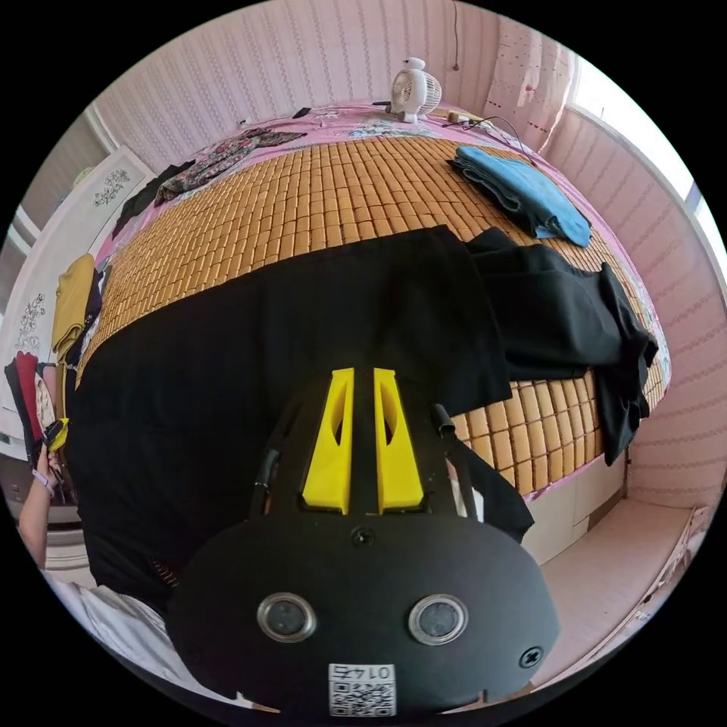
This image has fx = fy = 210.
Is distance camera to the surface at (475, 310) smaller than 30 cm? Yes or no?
Yes.
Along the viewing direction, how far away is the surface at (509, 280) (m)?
0.151 m.
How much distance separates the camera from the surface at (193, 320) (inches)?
8.8 in.
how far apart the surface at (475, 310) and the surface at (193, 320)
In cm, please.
33.3 cm.
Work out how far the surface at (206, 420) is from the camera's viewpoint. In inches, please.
7.6 in.
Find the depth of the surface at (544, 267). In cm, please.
13.2 cm.
